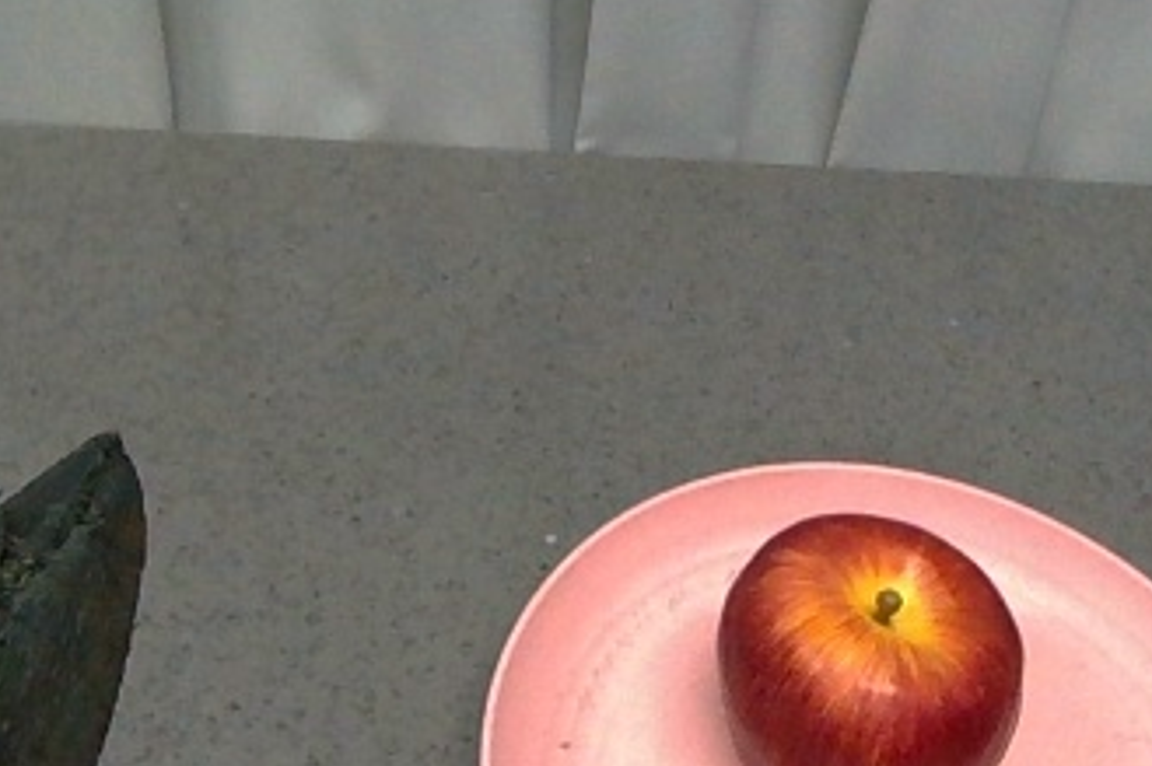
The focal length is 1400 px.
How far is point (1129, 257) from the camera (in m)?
0.653
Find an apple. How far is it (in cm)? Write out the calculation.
Position in the image: (870, 641)
Endpoints: (723, 682), (1020, 682)
Apparent size = 1020 - 723 = 297 px
Real size ≈ 7.7 cm
Depth = focal length · real size / apparent size = 1400 · 7.7 / 297 = 36.3 cm
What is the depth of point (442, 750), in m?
0.406
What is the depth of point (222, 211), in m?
0.635
